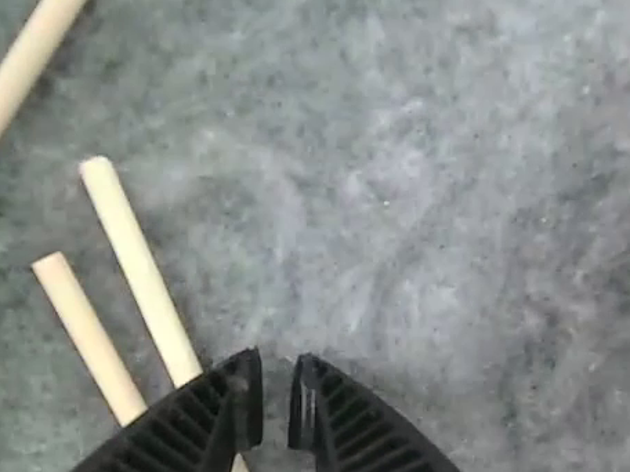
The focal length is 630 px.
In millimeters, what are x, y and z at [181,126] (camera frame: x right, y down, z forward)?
(-30, -24, 140)

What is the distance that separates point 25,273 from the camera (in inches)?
5.39

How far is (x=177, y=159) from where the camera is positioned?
140mm

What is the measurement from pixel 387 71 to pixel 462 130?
22 millimetres

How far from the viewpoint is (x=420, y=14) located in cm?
14.5

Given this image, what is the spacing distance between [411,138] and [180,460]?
0.286ft

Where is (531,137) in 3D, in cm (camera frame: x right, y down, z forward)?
(5.0, -2.3, 14.9)

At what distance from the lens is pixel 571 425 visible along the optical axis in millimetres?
154

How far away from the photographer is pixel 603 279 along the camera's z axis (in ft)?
0.500

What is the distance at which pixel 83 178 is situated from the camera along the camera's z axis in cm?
13.7

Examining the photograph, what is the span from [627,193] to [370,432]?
90 mm

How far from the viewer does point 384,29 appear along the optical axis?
0.472ft

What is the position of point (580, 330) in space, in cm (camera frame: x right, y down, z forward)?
(6.4, 2.3, 15.3)

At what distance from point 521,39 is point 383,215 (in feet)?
0.166

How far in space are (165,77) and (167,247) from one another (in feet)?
0.123

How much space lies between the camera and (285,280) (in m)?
0.144

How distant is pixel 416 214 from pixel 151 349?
0.225 feet

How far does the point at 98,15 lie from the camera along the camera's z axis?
0.136 meters
